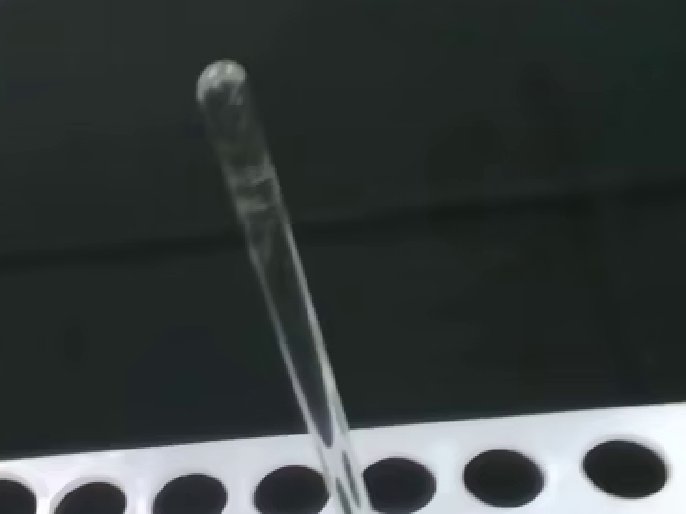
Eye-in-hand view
What's the front-to-back distance from the rod at <290, 320> to point <10, 335>, relative to the camera?

By about 292 millimetres.

Depth check: which is nearer the camera, point <83, 215> or point <649, 320>?

Should be point <649, 320>.

What's the distance to point <64, 148> from the camera position?

Depth: 615 millimetres.

How far away does point <286, 339> sit from the point where this was shot?

About 214 millimetres.

